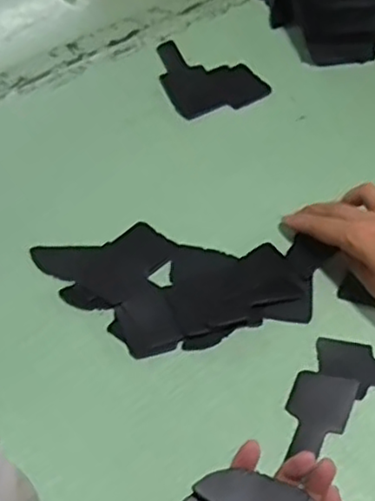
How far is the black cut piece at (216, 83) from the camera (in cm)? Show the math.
Endpoints: (157, 52), (271, 90)
Physical span ≈ 11.5 cm
Span in the image = √((271 − 157)² + (90 − 52)²) = 120 px
Focal length ≈ 660 px
Depth = focal length × physical span ÷ span in the image = 660 × 11.5 ÷ 120 = 63.2 cm
